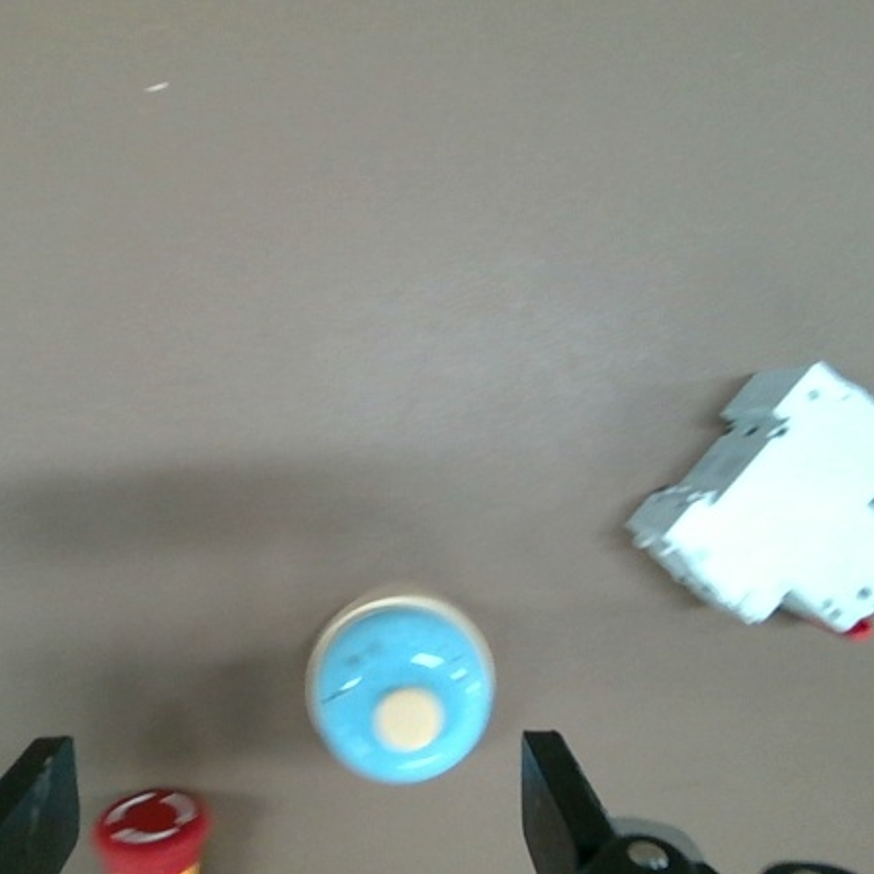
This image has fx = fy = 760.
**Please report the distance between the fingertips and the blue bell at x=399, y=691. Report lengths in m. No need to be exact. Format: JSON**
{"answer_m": 0.08}

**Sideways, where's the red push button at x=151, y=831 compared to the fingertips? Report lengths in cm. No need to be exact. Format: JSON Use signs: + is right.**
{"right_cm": -5}

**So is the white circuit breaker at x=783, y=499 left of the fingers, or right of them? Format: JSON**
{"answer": "right"}

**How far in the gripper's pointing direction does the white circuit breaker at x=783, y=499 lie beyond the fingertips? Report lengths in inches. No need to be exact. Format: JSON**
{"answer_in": 3}

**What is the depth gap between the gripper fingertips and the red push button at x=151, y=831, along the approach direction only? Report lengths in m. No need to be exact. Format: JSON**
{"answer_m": 0.08}

